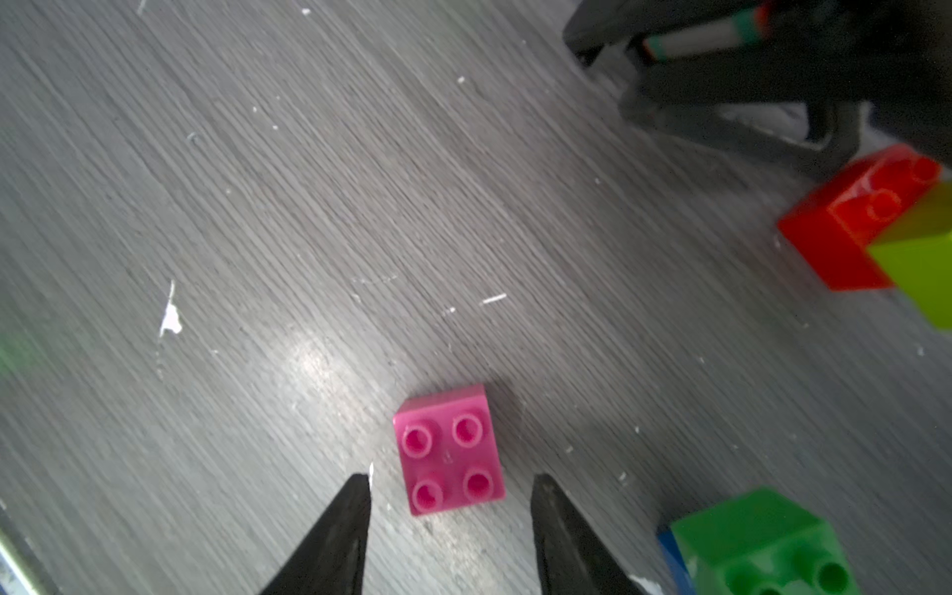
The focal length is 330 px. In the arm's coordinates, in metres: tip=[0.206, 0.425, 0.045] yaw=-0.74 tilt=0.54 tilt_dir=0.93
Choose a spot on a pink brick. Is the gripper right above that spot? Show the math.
Pink brick: at (447, 447)
Spot straight below the gripper: (465, 477)
Error right in the picture ≈ -0.005 m
Error up in the picture ≈ 0.009 m
Picture right, in the arm's axes = (cos(yaw), sin(yaw)) = (cos(-0.74), sin(-0.74)) = (0.738, -0.674)
Picture up, in the arm's axes = (-sin(yaw), cos(yaw)) = (0.674, 0.738)
Move = error right × picture right + error up × picture up = -0.005 × (0.738, -0.674) + 0.009 × (0.674, 0.738) = (0.002, 0.010) m
New position = tip + move = (0.206, 0.425) + (0.002, 0.010) = (0.208, 0.435) m
Distance to move = √(0.002² + 0.010²) = 0.010 m
Lined up (within 0.02 m)? 0.010 < 0.02, so yes
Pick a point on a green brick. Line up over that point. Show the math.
Green brick: at (757, 541)
Spot straight below the gripper: (465, 477)
Error right in the picture ≈ 0.076 m
Error up in the picture ≈ -0.008 m
Picture right, in the arm's axes = (cos(yaw), sin(yaw)) = (cos(-0.74), sin(-0.74)) = (0.738, -0.674)
Picture up, in the arm's axes = (-sin(yaw), cos(yaw)) = (0.674, 0.738)
Move = error right × picture right + error up × picture up = 0.076 × (0.738, -0.674) + (-0.008) × (0.674, 0.738) = (0.051, -0.057) m
New position = tip + move = (0.206, 0.425) + (0.051, -0.057) = (0.257, 0.368) m
Distance to move = √(0.051² + (-0.057)²) = 0.076 m
Lined up already (within 0.02 m)? 0.076 ≥ 0.02, so no
